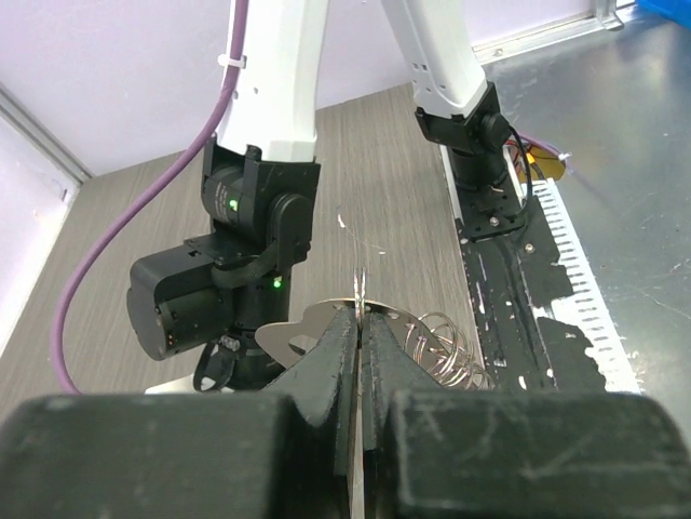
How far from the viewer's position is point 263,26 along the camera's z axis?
291 millimetres

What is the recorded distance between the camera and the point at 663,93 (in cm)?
58.9

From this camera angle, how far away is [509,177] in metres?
0.577

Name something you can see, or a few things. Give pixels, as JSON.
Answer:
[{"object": "keyring", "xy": [285, 337]}]

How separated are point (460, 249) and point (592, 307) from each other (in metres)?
0.160

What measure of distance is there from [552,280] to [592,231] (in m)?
0.078

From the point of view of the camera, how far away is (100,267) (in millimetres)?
778

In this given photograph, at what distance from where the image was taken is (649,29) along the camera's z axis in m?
0.670

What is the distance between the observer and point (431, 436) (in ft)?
0.106

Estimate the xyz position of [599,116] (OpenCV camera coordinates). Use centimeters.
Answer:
(33.8, -19.0, 60.4)

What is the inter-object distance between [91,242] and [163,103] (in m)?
0.281

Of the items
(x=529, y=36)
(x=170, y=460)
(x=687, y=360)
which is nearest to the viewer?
(x=170, y=460)

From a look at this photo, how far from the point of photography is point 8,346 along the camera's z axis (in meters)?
0.741

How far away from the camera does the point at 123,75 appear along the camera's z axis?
0.819 meters

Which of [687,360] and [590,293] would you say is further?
[590,293]

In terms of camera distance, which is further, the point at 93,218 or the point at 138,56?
the point at 93,218

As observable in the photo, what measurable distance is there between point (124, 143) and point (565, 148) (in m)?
0.798

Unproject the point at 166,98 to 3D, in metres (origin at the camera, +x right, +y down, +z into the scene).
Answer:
(-0.321, -0.289, 0.853)
